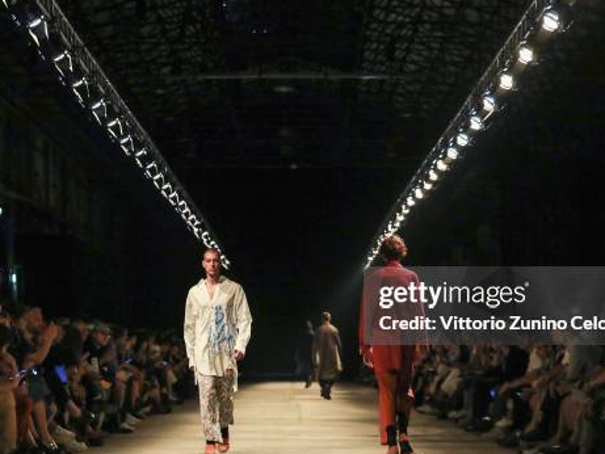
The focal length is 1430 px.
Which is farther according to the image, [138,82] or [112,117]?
[138,82]

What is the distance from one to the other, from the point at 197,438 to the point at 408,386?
3.37m

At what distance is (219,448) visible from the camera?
34.9 feet

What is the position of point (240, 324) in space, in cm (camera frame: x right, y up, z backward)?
(-45, -71, -1039)

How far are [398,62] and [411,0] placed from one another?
2645mm

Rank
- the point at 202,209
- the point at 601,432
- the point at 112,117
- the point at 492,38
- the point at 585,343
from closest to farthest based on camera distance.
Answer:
the point at 601,432 < the point at 585,343 < the point at 112,117 < the point at 492,38 < the point at 202,209

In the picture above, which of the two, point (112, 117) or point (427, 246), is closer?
point (112, 117)

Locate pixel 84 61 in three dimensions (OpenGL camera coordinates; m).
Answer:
(-2.57, 1.95, -16.79)

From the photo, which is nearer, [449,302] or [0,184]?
[0,184]

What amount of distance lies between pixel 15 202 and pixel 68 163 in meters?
6.12

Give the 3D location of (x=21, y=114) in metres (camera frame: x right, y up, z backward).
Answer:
(-4.67, 1.86, -23.70)

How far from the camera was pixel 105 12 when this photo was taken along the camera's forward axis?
2264cm

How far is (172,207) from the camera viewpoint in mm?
32663

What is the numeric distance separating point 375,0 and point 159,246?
13821 mm

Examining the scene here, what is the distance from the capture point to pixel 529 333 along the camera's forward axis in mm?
16437

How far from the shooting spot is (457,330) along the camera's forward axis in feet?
70.1

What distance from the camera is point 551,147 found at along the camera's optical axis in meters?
26.4

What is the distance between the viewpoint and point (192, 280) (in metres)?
38.0

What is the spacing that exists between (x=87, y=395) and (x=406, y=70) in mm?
17337

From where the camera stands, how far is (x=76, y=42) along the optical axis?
16.0 meters

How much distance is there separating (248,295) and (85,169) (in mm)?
11520

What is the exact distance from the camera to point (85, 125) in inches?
995

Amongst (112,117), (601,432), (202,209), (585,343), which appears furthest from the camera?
(202,209)
